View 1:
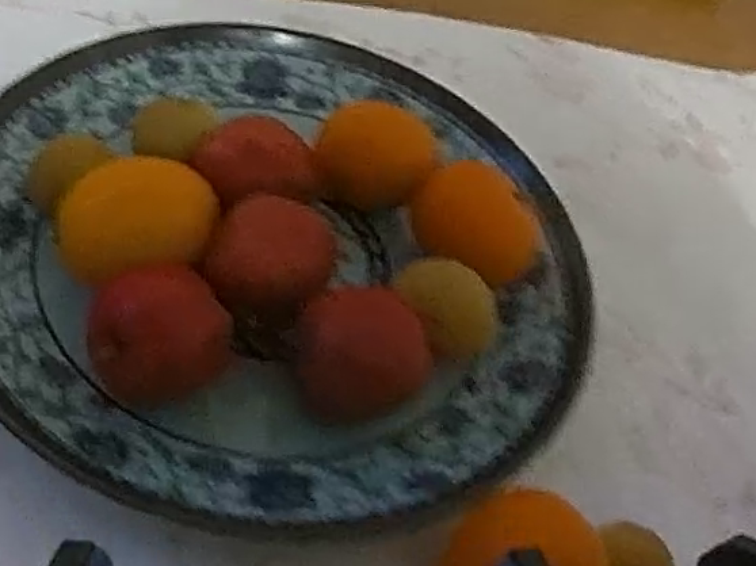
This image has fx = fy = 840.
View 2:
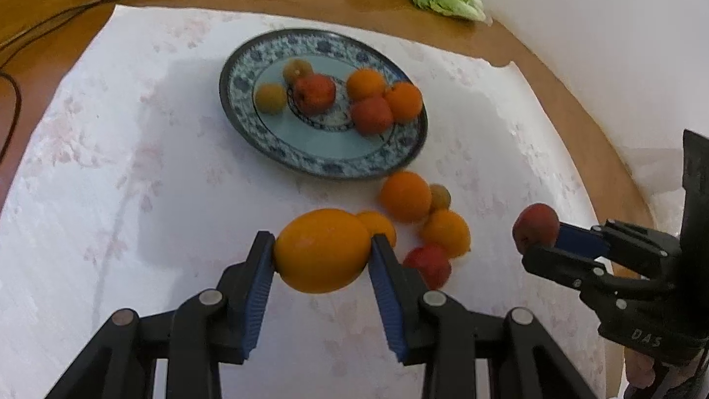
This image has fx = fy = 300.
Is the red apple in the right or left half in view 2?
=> Right.
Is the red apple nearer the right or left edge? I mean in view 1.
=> Left.
